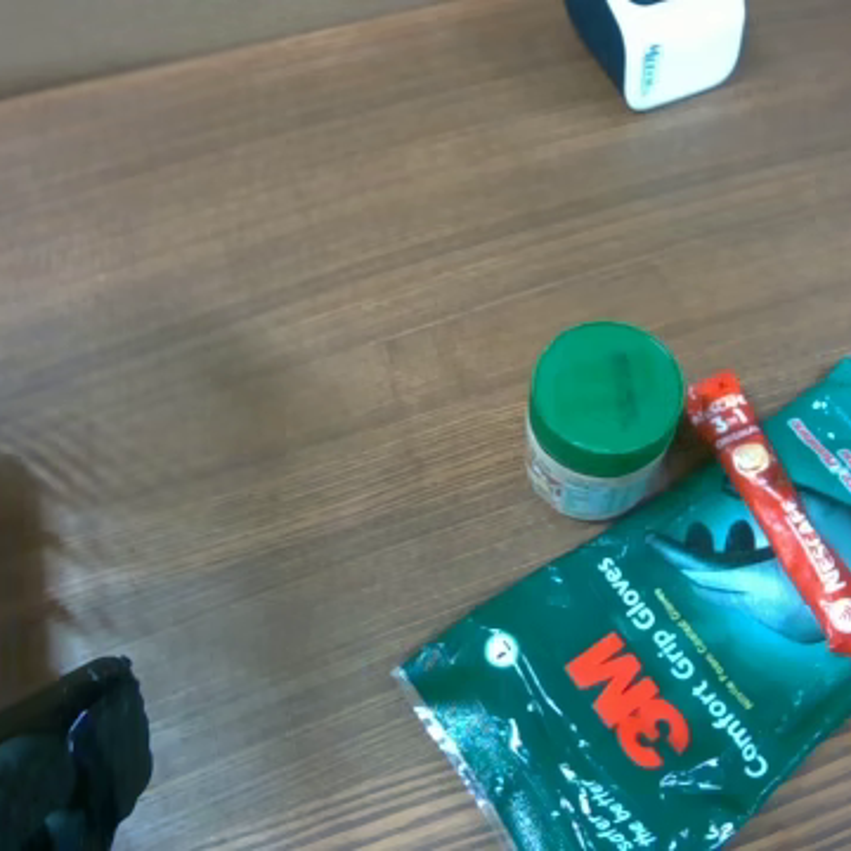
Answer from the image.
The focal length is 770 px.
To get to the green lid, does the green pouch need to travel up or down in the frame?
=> Up.
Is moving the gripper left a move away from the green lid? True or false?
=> True.
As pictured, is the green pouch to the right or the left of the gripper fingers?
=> Right.
